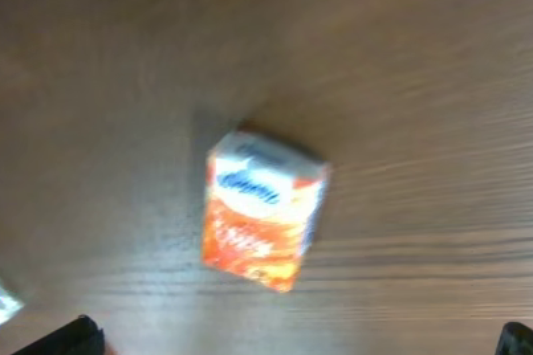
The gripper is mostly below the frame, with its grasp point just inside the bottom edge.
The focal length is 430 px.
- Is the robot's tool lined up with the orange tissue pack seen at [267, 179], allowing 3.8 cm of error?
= Yes
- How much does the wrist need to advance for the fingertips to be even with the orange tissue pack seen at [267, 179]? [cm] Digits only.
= 11.1
